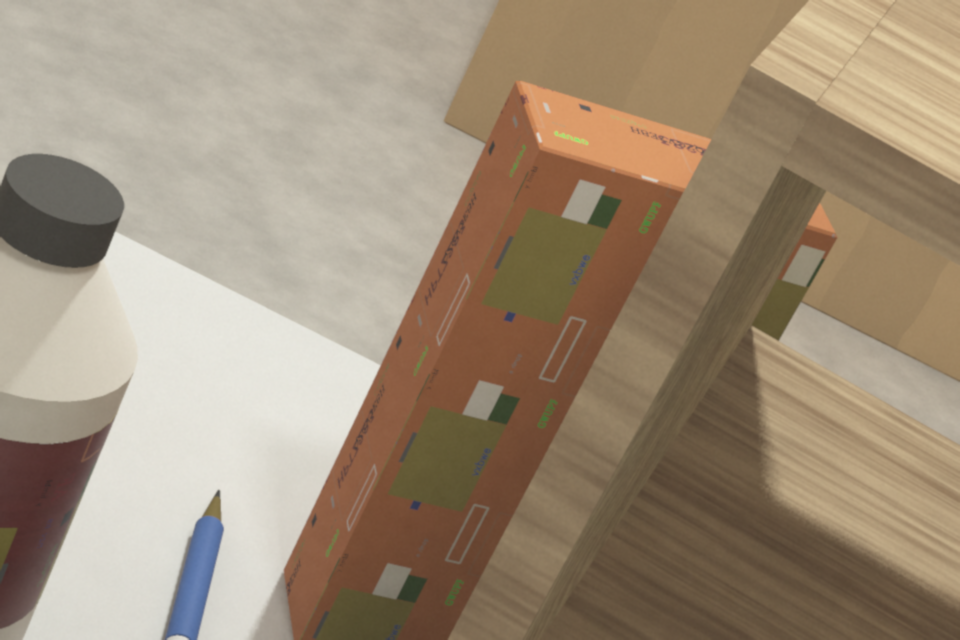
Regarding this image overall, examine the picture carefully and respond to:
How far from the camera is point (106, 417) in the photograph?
0.617m

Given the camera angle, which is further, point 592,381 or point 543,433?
point 543,433

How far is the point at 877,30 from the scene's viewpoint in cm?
40.9

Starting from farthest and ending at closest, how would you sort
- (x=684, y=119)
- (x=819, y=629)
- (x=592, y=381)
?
(x=684, y=119)
(x=819, y=629)
(x=592, y=381)

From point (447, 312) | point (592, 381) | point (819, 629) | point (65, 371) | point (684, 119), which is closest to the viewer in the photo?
point (592, 381)

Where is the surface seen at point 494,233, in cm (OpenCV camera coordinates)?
(0.4, -2.3, 64.0)

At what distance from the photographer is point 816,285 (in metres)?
2.782

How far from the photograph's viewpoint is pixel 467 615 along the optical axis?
1.386 feet

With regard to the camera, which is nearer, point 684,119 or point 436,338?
point 436,338

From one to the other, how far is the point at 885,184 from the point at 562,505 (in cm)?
8.0

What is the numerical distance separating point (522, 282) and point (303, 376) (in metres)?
0.200

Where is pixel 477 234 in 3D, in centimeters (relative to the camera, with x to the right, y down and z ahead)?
(-0.1, -2.3, 65.2)

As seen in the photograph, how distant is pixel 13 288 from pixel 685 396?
18.2cm

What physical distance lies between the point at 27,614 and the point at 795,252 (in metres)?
0.226

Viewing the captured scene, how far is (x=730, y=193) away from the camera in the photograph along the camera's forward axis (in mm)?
378

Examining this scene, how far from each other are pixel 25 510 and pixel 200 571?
0.326ft

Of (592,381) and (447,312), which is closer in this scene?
(592,381)

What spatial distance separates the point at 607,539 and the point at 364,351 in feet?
5.905

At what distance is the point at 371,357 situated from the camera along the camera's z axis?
2315 millimetres

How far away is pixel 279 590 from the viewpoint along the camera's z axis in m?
0.729

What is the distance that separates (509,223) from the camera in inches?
25.03

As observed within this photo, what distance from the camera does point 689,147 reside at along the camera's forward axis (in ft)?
2.174

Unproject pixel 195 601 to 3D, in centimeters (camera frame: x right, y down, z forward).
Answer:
(-8.0, 8.0, 69.4)
